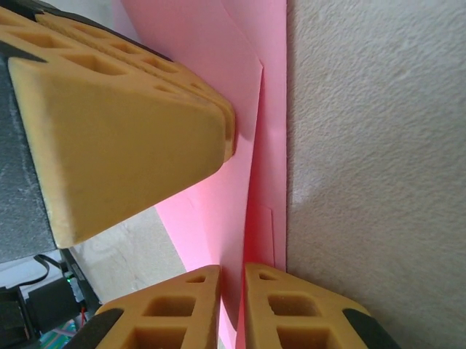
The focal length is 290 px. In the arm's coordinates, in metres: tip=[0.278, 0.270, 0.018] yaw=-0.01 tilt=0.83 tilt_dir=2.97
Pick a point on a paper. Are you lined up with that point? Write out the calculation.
Paper: pixel (222, 39)
Spot straight below the gripper: (238, 273)
Error right in the picture ≈ -0.011 m
Error up in the picture ≈ 0.072 m
Picture right, in the arm's axes = (cos(yaw), sin(yaw)) = (cos(-0.01), sin(-0.01)) = (1.000, -0.010)
Picture up, in the arm's axes = (-sin(yaw), cos(yaw)) = (0.010, 1.000)
Move = error right × picture right + error up × picture up = -0.011 × (1.000, -0.010) + 0.072 × (0.010, 1.000) = (-0.010, 0.072) m
Target = tip + move = (0.278, 0.270) + (-0.010, 0.072) = (0.268, 0.342) m
Length of the move = √((-0.010)² + 0.072²) = 0.073 m
Lined up (within 0.02 m)? 0.073 ≥ 0.02, so no
